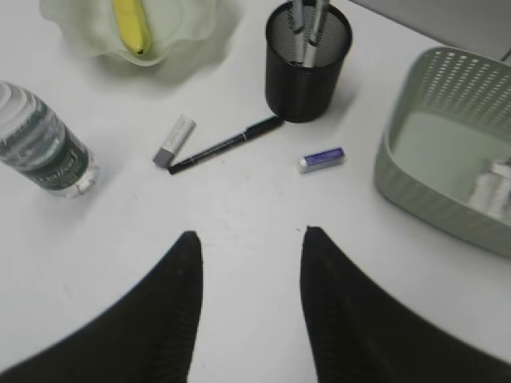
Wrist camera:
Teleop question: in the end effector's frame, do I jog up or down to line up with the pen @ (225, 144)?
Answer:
It's down.
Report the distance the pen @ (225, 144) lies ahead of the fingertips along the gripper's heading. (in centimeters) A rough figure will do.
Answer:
30 centimeters forward.
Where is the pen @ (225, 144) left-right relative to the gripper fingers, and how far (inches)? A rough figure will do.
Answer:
Looks like 1 inch to the left.
